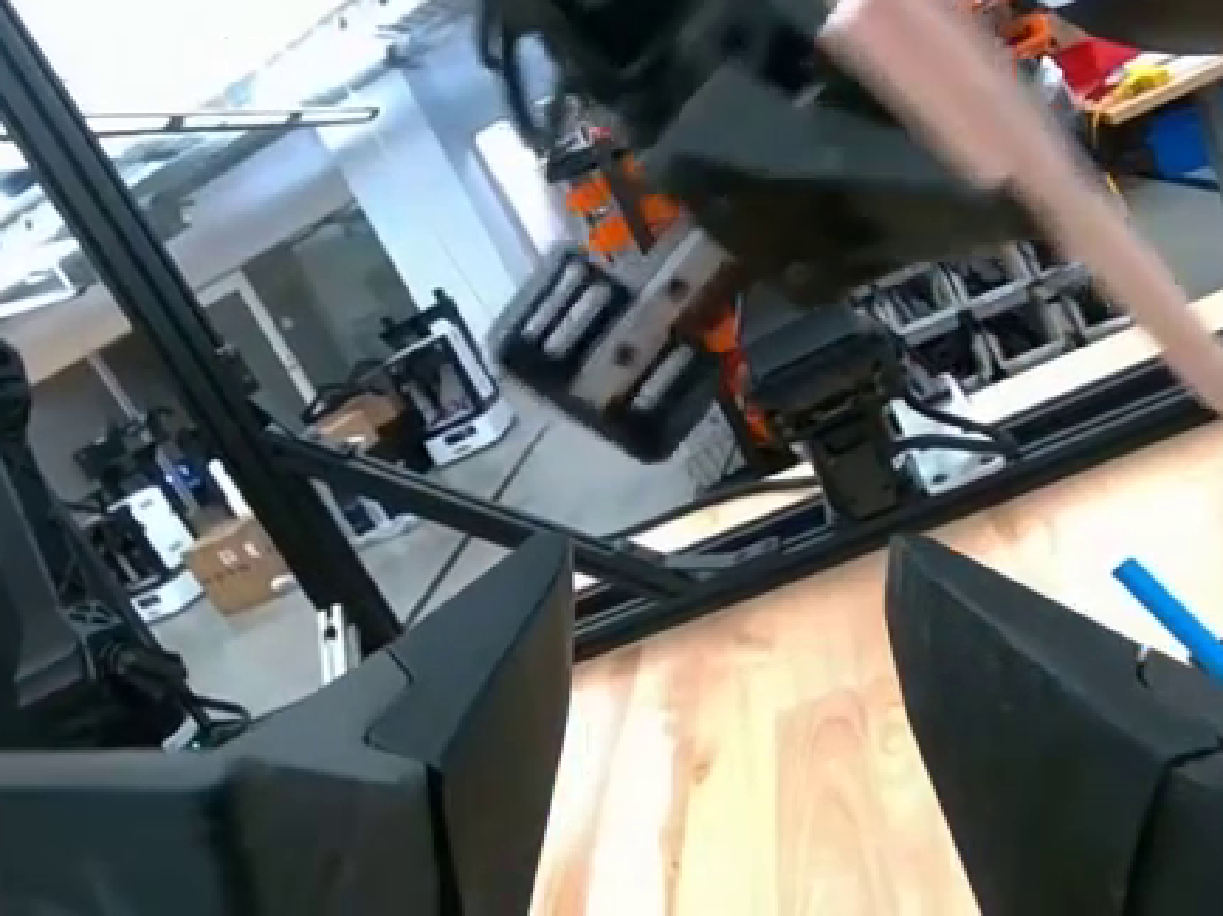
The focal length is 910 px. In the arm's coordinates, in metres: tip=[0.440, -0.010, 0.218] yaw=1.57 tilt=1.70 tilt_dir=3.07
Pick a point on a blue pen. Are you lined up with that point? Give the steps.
Blue pen: at (1170, 618)
Where the gripper would land if lowered straight down: below the image
Offset right in the image ≈ 0.084 m
Offset up in the image ≈ 0.105 m
Image right, in the arm's axes = (cos(yaw), sin(yaw)) = (cos(1.57), sin(1.57)) = (0.001, 1.000)
Image up, in the arm's axes = (-sin(yaw), cos(yaw)) = (-1.000, 0.001)
Move = offset right · image right + offset up · image up = 0.084 · (0.001, 1.000) + 0.105 · (-1.000, 0.001) = (-0.105, 0.084) m
Goal = tip + move = (0.440, -0.010) + (-0.105, 0.084) = (0.335, 0.074) m
Distance to move = √((-0.105)² + 0.084²) = 0.134 m
Lined up (within 0.02 m)? 0.134 ≥ 0.02, so no
